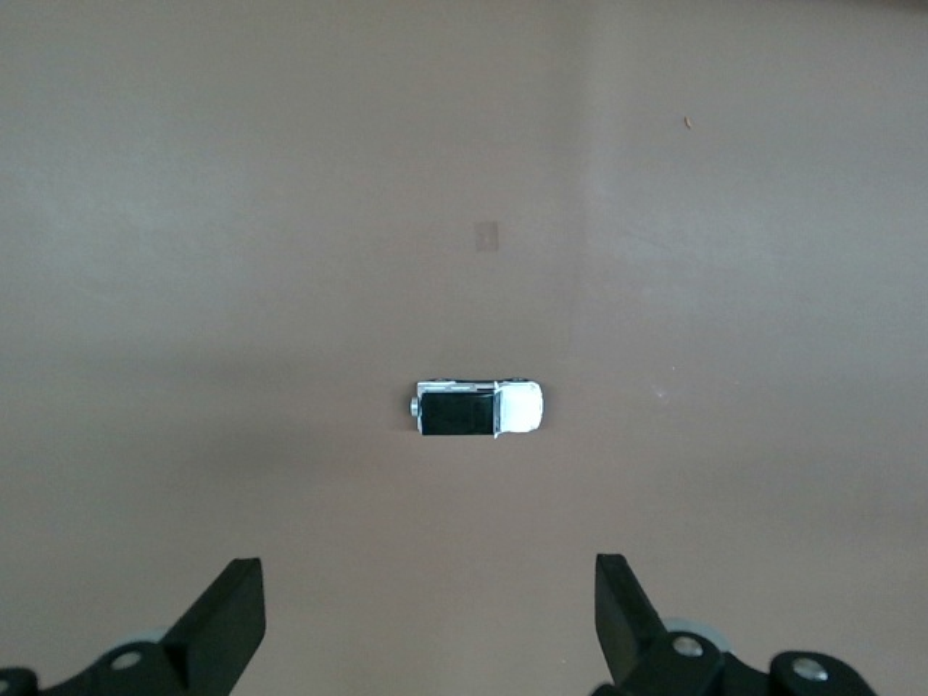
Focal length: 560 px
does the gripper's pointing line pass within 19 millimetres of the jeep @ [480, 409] no
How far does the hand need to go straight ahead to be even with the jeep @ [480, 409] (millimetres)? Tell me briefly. To be level with the jeep @ [480, 409], the gripper must still advance 378 millimetres.
